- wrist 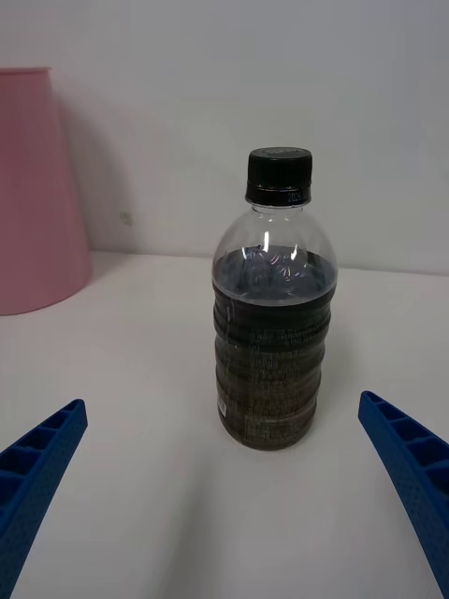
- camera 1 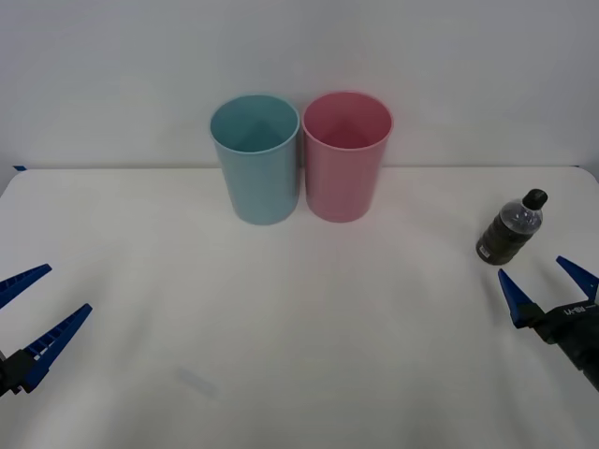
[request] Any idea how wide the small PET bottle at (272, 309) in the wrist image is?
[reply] Probably around 6.3 centimetres.
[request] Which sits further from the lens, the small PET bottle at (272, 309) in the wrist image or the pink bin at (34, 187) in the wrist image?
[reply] the pink bin
